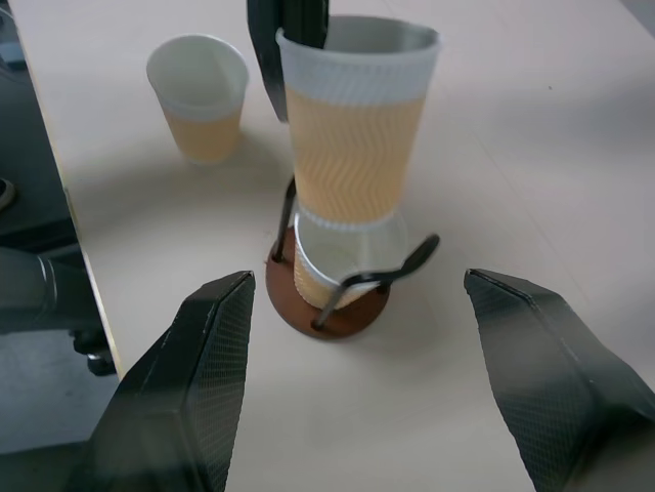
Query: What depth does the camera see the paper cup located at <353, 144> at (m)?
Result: 0.162
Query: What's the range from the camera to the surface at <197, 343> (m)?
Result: 0.067
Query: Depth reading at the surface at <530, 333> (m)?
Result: 0.073
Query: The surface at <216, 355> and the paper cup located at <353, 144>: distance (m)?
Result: 0.114
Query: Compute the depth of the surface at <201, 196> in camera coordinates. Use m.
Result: 0.344
